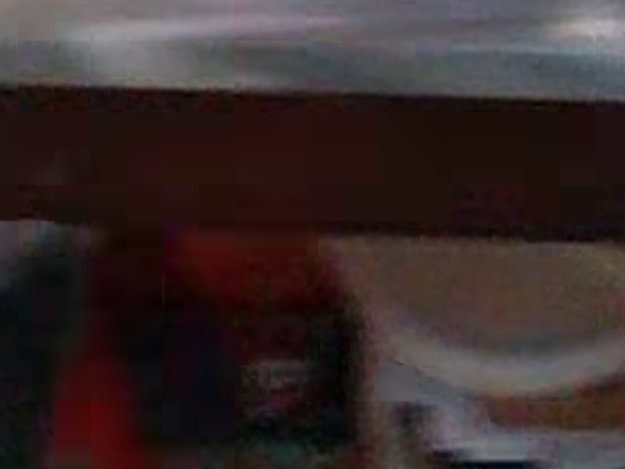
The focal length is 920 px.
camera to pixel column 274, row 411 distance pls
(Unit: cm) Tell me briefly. Depth: 97.3 cm.
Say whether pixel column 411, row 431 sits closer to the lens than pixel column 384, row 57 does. no
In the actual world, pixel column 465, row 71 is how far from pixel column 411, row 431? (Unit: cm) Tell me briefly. Around 53.3 cm.
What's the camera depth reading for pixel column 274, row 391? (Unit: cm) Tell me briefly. Close to 96.2 cm.
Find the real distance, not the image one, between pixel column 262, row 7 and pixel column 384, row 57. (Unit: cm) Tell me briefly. Close to 4.4 cm.
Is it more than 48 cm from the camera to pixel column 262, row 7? no
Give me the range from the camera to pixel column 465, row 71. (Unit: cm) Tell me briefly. Estimated at 29.4 cm.
